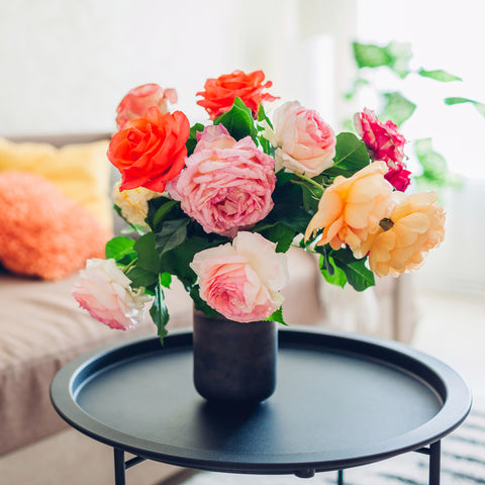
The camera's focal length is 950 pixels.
1. camera to the black ceramic vase at 234,360 distance pls
1) 62cm 2) 37cm 3) 105cm 4) 175cm
3
2. camera to the flower bouquet at 249,204 distance pls
1) 91cm 2) 787cm 3) 384cm 4) 187cm
1
3. camera to the pink rose at 225,183 distance pls
1) 173cm 2) 90cm
2
4. camera to pixel 91,285 distance pls
1) 98cm 2) 47cm
1
5. camera to the cream rose at 241,277 distance pls
1) 27cm 2) 91cm 3) 49cm 4) 167cm
2
